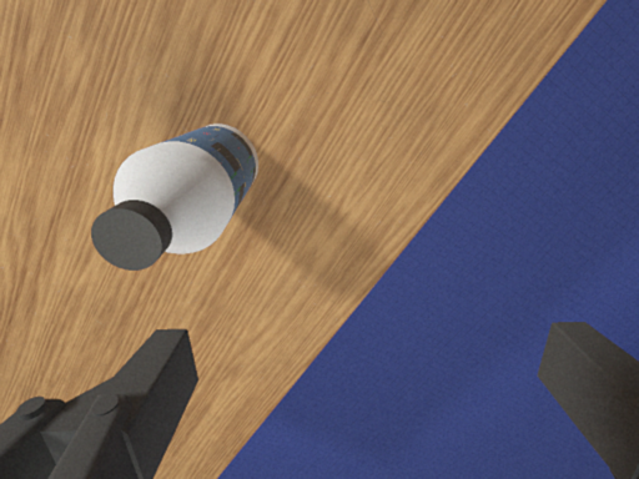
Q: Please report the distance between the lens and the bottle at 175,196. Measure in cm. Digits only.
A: 16.8
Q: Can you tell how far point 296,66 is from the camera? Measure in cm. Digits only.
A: 27.4
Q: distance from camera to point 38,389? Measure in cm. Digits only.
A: 41.4
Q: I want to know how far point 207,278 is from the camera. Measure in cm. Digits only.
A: 35.4
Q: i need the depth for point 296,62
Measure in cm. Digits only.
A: 27.3
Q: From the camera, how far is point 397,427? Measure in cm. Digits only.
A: 172.8
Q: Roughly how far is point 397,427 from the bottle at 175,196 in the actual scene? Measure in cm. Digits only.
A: 190.4
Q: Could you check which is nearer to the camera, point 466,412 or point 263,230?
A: point 263,230
